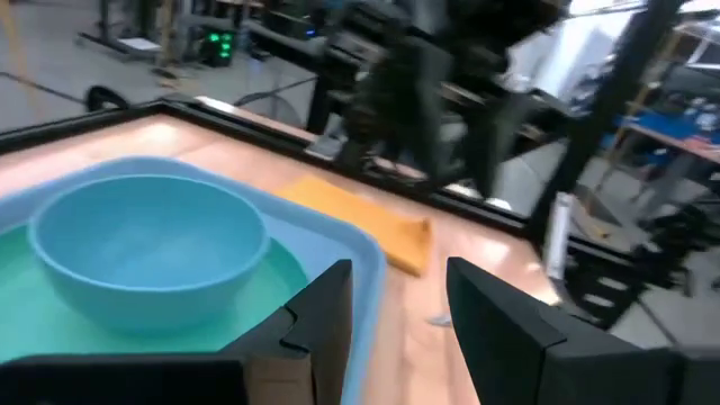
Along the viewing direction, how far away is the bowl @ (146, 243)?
31.1 cm
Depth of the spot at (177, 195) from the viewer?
31.7 cm
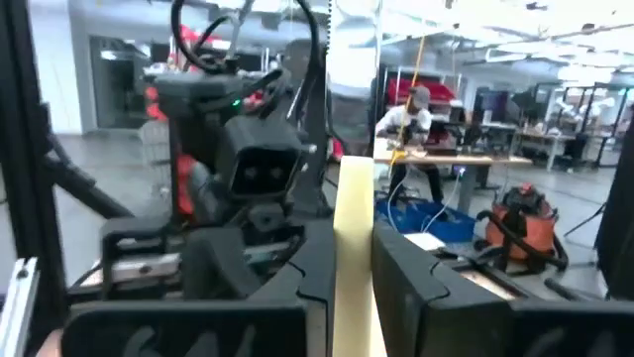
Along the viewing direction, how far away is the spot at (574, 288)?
227.9 cm
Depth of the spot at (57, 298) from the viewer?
41.9 cm
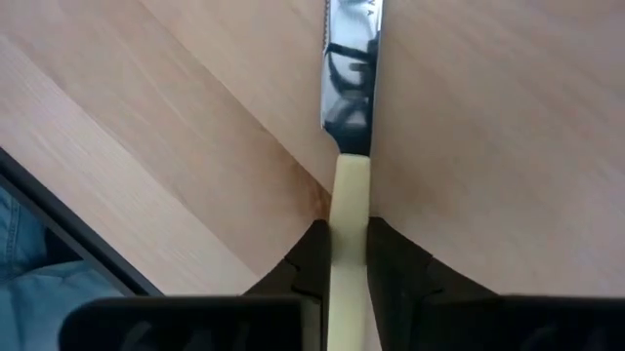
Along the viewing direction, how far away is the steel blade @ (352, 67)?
9.2 cm
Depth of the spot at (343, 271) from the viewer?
10.2 cm
